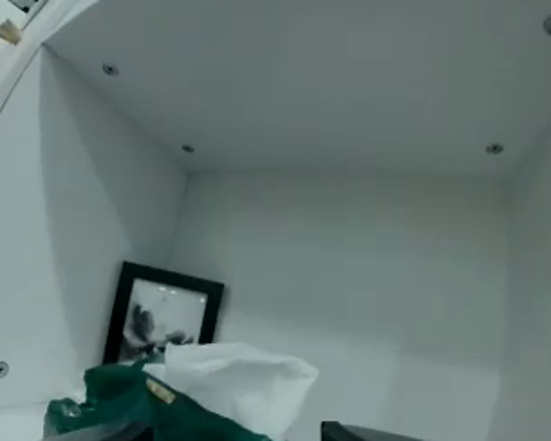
The scene depth at the point at 165,192 is 333 millimeters.
The point at 82,226 lies at roughly 221 millimeters from the camera.
The point at 140,320 sits deeper in the scene than the point at 62,96, by 51 millimeters.
The point at 2,143 lies at roughly 151 millimeters from the camera.
Comparing how far the point at 107,299 and the point at 438,365 are from the camera, the farther is the point at 107,299.
The 3D distance between the point at 62,96 and the point at 82,226 comes to 120 millimeters.
The point at 438,365 and the point at 165,192 are 353 millimeters apart.
